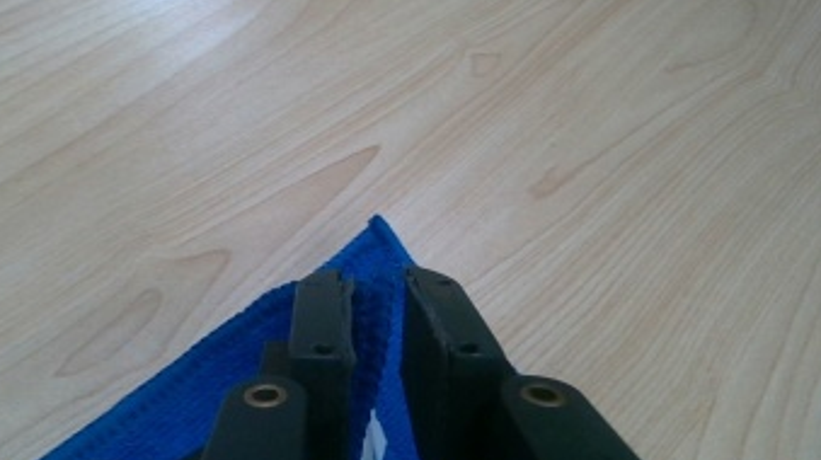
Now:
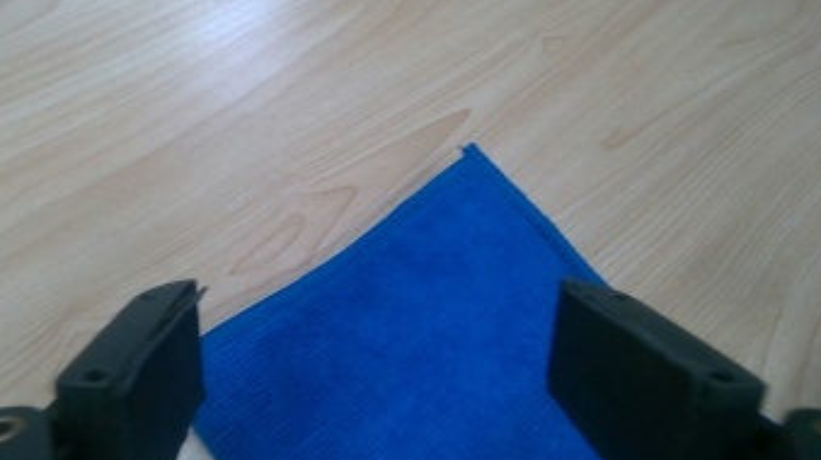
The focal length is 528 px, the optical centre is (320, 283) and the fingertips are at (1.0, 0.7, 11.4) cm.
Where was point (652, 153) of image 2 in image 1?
[587, 203]
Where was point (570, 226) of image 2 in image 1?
[487, 299]
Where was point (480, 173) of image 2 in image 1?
[382, 237]
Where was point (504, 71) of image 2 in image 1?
[425, 96]
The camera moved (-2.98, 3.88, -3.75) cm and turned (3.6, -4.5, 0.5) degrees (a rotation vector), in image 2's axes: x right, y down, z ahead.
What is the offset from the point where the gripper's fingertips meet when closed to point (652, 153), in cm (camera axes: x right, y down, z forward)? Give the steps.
Match in image 1: (587, 203)
Lens distortion: small
Corrected for the turn = (587, 203) rotated by (-3.6, 4.5, -0.5) degrees = (638, 231)
Shift in y = 231 − 153 = 78 px
Pixels from centre = 231 − 283 = -52 px
Depth = (focal length × move down − pixels from centre × move ahead) / shift = (528 × 3.88 − (-52) × (-3.75)) / 78 = (2048.64 − 195) / 78 = 1853.64 / 78 = 23.8 cm
Right of the camera = (x − centre x) × depth / focal length = (652 − 320) × 23.8 / 528 = 15.0 cm
Down from the camera = (y − centre y) × depth / focal length = (153 − 283) × 23.8 / 528 = -5.9 cm
From the fingertips = (right, down, depth) − fingertips = (15.0, -5.9, 23.8) − (1.0, 0.7, 11.4) = (14.0, -6.6, 12.4) cm
Between the fingers? no
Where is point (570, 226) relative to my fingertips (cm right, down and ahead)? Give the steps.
Match in image 1: (487, 299)
Lens distortion: small
Corrected for the turn = (487, 299) rotated by (-3.6, 4.5, -0.5) degrees = (535, 332)
Shift in y = 332 − 226 = 106 px
Pixels from centre = 332 − 283 = 49 px
Depth = (focal length × move down − pixels from centre × move ahead) / shift = (528 × 3.88 − 49 × (-3.75)) / 106 = (2048.64 − (-183.75)) / 106 = 2232.39 / 106 = 21.1 cm
Right of the camera = (x − centre x) × depth / focal length = (570 − 320) × 21.1 / 528 = 10.0 cm
Down from the camera = (y − centre y) × depth / focal length = (226 − 283) × 21.1 / 528 = -2.3 cm
From the fingertips = (right, down, depth) − fingertips = (10.0, -2.3, 21.1) − (1.0, 0.7, 11.4) = (9.0, -3.0, 9.7) cm
Between the fingers? no
